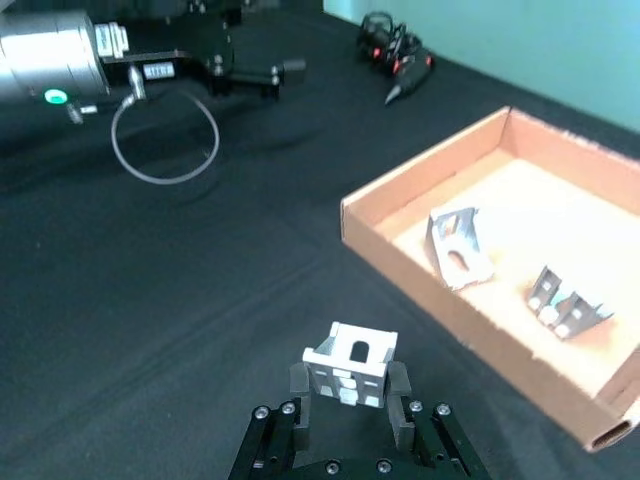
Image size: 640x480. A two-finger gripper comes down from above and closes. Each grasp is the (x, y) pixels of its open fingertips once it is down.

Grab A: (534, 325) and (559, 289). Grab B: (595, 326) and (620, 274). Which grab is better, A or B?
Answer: A

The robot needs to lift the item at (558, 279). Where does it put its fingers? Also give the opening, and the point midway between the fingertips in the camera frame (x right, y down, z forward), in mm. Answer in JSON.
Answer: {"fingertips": [[514, 301], [607, 327]], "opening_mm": 53, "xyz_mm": [149, 46, 242]}

